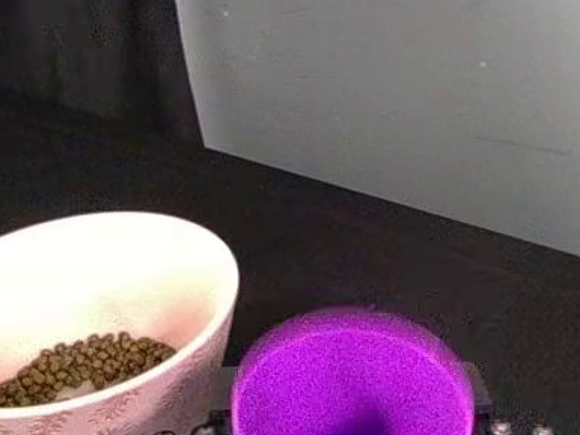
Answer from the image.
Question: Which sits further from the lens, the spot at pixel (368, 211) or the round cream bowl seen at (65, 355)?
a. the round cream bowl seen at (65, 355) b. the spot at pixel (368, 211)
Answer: b

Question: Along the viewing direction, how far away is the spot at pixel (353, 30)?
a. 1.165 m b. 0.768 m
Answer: b

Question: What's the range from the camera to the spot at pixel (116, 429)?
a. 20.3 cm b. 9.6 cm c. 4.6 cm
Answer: a

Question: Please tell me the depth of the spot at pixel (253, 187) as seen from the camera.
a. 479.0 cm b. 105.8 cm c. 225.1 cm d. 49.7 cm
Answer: d

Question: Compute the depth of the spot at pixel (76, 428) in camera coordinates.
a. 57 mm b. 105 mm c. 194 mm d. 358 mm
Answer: c

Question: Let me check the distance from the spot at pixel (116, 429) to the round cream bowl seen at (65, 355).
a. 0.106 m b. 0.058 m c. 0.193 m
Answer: a

